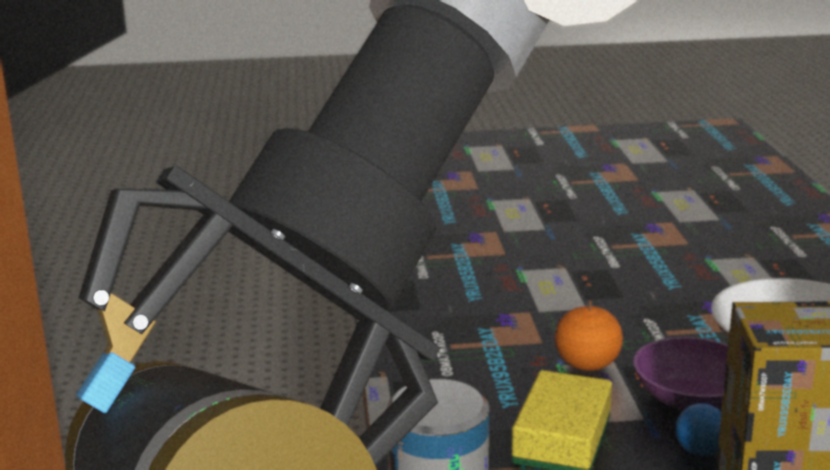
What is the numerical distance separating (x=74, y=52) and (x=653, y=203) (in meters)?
4.093

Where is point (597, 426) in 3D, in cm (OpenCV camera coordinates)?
(15.0, 15.7, 96.6)

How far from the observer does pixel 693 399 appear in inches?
39.53

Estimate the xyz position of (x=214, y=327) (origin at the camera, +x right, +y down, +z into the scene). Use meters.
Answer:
(-0.472, 0.218, 2.778)

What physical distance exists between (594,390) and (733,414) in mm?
189

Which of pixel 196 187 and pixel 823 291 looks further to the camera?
pixel 823 291

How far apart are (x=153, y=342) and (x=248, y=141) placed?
4.793 ft

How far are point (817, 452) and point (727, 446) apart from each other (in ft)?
0.231

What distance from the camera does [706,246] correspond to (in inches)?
54.10

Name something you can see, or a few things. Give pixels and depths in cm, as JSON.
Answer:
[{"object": "ball", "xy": [699, 429], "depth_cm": 95.4}, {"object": "sponge", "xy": [562, 422], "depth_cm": 96.3}]

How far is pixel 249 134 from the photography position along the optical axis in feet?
13.554

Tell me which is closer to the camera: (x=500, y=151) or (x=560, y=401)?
(x=560, y=401)

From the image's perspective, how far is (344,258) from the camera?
15.16 inches

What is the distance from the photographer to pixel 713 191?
5.043ft

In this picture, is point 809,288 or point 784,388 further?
point 809,288

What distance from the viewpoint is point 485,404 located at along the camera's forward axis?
85.1cm

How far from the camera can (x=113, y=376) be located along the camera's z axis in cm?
38.0

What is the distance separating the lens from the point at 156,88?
470.1 cm
